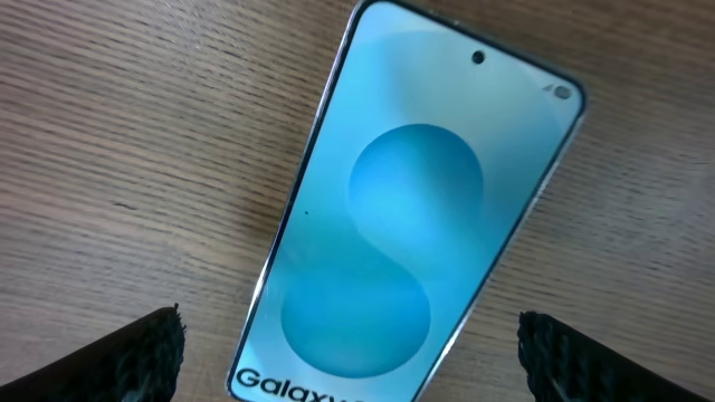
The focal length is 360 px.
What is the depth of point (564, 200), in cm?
12.1
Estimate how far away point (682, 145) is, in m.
0.12
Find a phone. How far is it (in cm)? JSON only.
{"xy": [450, 115], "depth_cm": 10.3}
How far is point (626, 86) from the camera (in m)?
0.11
